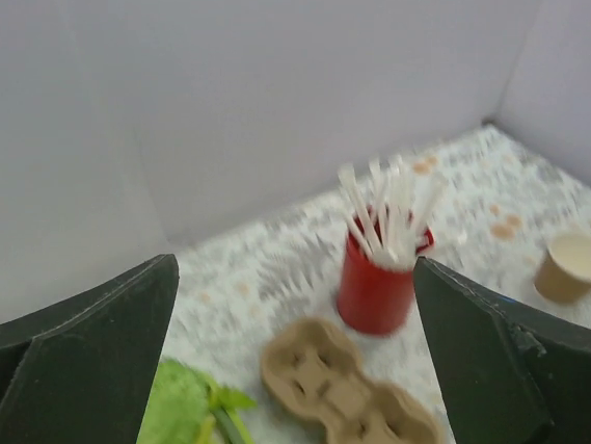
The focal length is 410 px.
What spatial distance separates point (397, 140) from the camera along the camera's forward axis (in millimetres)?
824

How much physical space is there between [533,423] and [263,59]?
54.9cm

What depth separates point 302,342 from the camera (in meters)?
0.507

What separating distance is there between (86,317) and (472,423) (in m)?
0.095

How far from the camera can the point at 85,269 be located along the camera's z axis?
616mm

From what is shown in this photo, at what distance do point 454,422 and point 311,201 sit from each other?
0.645 metres

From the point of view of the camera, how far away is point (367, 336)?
0.567 m

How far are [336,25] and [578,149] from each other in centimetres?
58.5

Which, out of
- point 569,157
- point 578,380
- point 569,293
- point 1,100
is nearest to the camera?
point 578,380

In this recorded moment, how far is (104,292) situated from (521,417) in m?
0.098

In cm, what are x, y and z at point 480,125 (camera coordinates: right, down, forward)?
(43.6, -22.8, 94.9)

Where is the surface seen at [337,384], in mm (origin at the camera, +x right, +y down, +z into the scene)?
(46, 180, 454)

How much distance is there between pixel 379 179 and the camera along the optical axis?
1.661 feet

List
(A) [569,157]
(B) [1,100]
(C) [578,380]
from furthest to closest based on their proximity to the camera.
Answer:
1. (A) [569,157]
2. (B) [1,100]
3. (C) [578,380]

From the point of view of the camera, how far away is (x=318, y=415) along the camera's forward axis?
0.432 metres

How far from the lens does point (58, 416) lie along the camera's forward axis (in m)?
0.078

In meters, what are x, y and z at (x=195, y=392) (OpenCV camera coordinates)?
(-0.092, 0.157, 0.378)

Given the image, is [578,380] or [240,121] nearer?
[578,380]

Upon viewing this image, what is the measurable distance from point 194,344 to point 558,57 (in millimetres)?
850

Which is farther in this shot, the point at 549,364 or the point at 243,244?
the point at 243,244

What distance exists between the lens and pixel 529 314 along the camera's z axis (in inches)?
3.58

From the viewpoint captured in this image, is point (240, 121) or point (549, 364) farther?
point (240, 121)

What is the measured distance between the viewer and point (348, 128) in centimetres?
72.5
